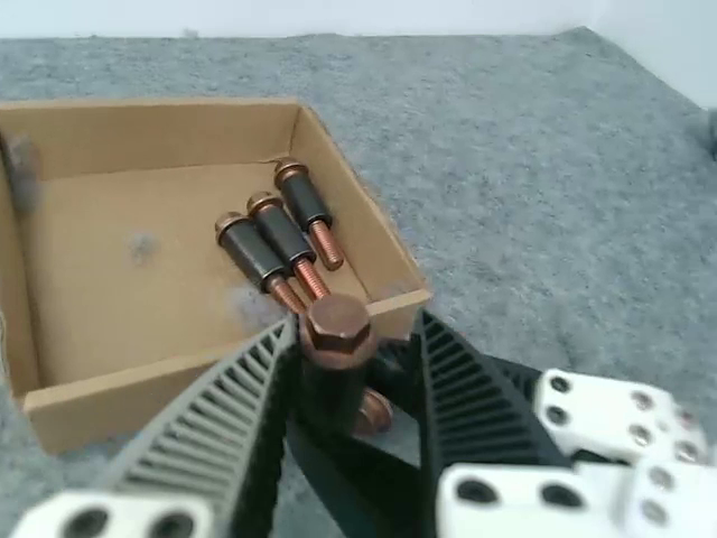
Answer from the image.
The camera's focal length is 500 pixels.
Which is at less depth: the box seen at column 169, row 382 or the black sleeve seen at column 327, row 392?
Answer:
The black sleeve.
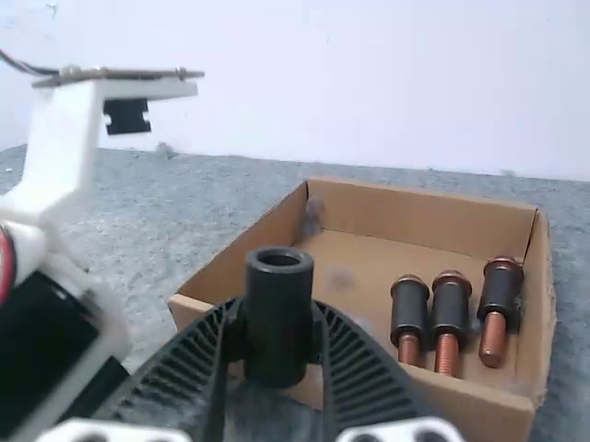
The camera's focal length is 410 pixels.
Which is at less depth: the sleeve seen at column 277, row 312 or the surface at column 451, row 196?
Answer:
The sleeve seen at column 277, row 312.
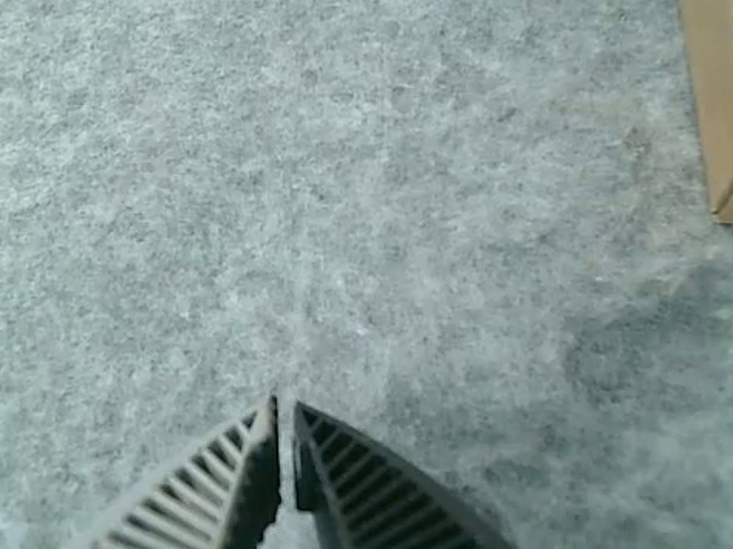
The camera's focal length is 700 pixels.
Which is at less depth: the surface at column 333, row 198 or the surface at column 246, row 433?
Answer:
The surface at column 246, row 433.
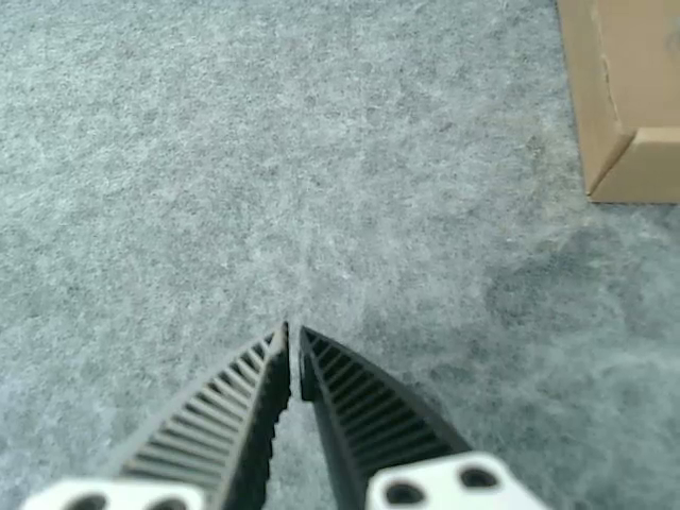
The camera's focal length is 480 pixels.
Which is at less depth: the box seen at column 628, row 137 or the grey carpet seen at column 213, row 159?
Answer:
The box.
